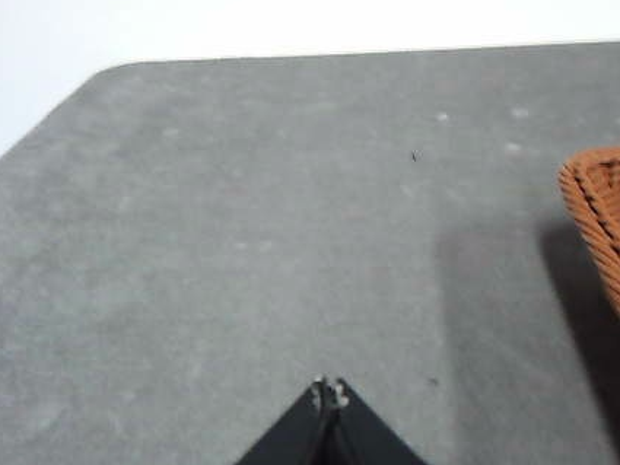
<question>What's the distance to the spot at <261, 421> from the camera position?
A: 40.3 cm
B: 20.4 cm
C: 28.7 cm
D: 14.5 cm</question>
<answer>C</answer>
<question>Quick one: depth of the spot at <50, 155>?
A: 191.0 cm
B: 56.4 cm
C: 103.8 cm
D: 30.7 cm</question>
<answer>B</answer>
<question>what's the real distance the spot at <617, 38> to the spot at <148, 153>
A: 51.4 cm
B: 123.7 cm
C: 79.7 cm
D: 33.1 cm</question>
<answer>A</answer>
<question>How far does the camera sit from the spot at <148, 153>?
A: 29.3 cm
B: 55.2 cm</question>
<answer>B</answer>
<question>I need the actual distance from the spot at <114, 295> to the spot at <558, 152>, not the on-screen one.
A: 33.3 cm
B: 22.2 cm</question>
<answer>A</answer>
